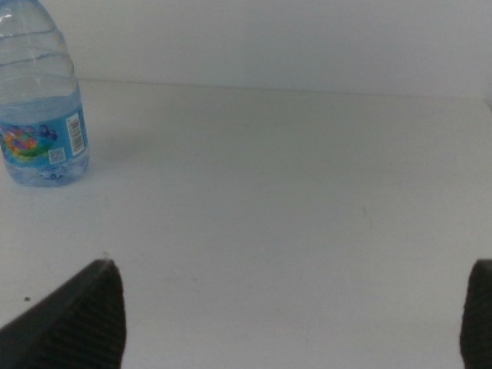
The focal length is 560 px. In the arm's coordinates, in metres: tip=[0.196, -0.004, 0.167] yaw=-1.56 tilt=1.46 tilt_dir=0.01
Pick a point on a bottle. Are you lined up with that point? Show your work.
Bottle: at (33, 84)
Spot straight below the gripper: below the picture
Offset right in the picture ≈ -0.173 m
Offset up in the picture ≈ 0.291 m
Picture right, in the arm's axes = (cos(yaw), sin(yaw)) = (cos(-1.56), sin(-1.56)) = (0.011, -1.000)
Picture up, in the arm's axes = (-sin(yaw), cos(yaw)) = (1.000, 0.011)
Move = offset right × picture right + offset up × picture up = -0.173 × (0.011, -1.000) + 0.291 × (1.000, 0.011) = (0.289, 0.176) m
Target = tip + move = (0.196, -0.004) + (0.289, 0.176) = (0.485, 0.172) m
Distance to move = √(0.289² + 0.176²) = 0.338 m
Lined up (within 0.02 m)? 0.338 ≥ 0.02, so no
